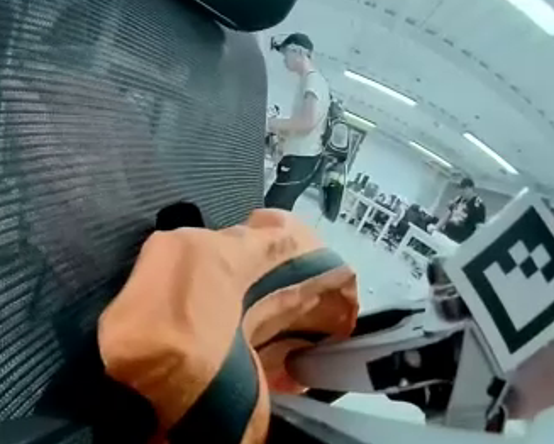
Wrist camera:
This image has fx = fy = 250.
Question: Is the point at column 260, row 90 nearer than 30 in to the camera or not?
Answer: Yes.

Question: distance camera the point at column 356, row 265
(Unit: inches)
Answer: 139.7

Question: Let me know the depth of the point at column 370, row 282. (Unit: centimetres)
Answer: 315.1

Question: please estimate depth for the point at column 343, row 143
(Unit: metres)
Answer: 1.722

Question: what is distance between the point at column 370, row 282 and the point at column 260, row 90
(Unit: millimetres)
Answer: 3140

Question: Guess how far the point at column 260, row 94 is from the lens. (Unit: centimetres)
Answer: 36.6

